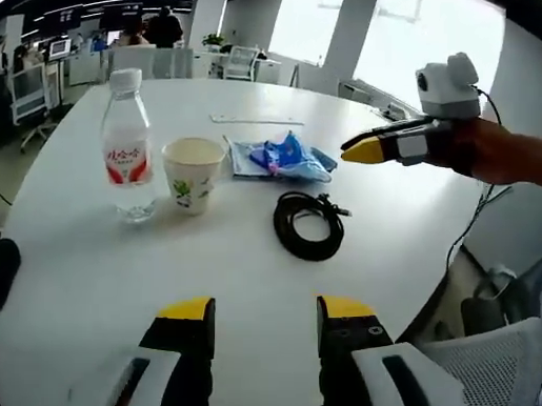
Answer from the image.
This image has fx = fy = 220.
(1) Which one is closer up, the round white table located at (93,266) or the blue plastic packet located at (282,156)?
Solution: the round white table
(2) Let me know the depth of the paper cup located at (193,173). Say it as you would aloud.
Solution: twenty-three centimetres
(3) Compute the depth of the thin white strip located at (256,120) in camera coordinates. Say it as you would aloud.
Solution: fifty-nine centimetres
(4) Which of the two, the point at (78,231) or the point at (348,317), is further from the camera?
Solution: the point at (78,231)
